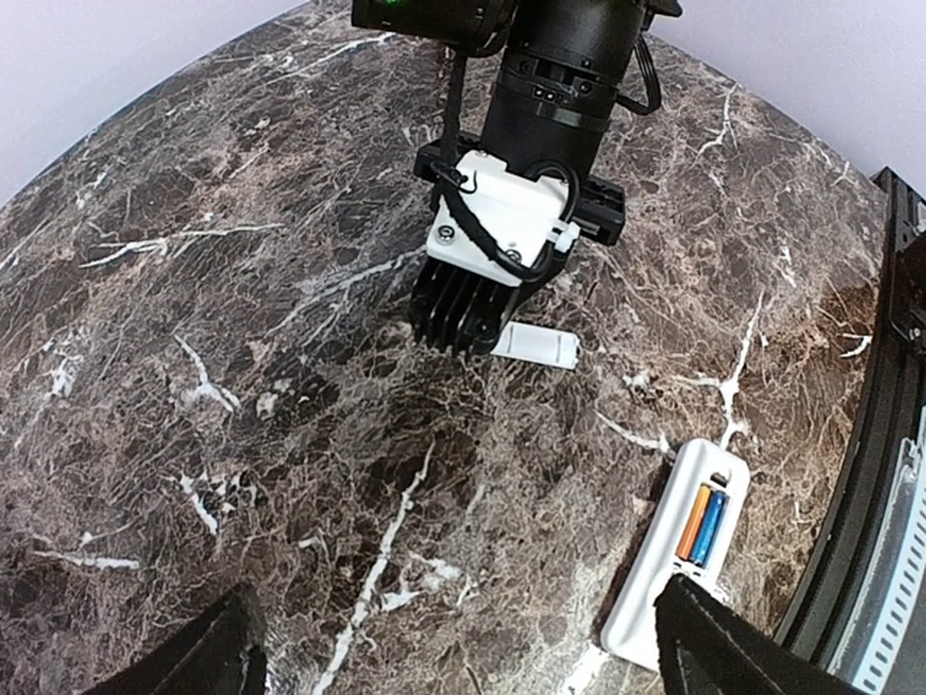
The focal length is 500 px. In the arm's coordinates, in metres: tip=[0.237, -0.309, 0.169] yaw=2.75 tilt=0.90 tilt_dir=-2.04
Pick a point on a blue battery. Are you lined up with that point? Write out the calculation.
Blue battery: pixel (718, 500)
Going straight down, the gripper lands at: (434, 598)
Offset right in the image: about 0.156 m
Offset up in the image: about 0.041 m
Image right, in the arm's axes = (cos(yaw), sin(yaw)) = (cos(2.75), sin(2.75)) = (-0.924, 0.382)
Image up, in the arm's axes = (-sin(yaw), cos(yaw)) = (-0.382, -0.924)
Move = offset right * image right + offset up * image up = 0.156 * (-0.924, 0.382) + 0.041 * (-0.382, -0.924) = (-0.160, 0.022) m
New position = tip + move = (0.237, -0.309) + (-0.160, 0.022) = (0.077, -0.287) m
Distance to move = sqrt((-0.160)^2 + 0.022^2) = 0.162 m
Lined up (within 0.02 m)? 0.162 >= 0.02, so no
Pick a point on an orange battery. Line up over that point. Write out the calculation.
Orange battery: pixel (692, 527)
Going straight down, the gripper lands at: (434, 598)
Offset right in the image: about 0.136 m
Offset up in the image: about 0.027 m
Image right, in the arm's axes = (cos(yaw), sin(yaw)) = (cos(2.75), sin(2.75)) = (-0.924, 0.382)
Image up, in the arm's axes = (-sin(yaw), cos(yaw)) = (-0.382, -0.924)
Move = offset right * image right + offset up * image up = 0.136 * (-0.924, 0.382) + 0.027 * (-0.382, -0.924) = (-0.136, 0.027) m
New position = tip + move = (0.237, -0.309) + (-0.136, 0.027) = (0.101, -0.282) m
Distance to move = sqrt((-0.136)^2 + 0.027^2) = 0.139 m
Lined up to begin with (within 0.02 m)? 0.139 >= 0.02, so no
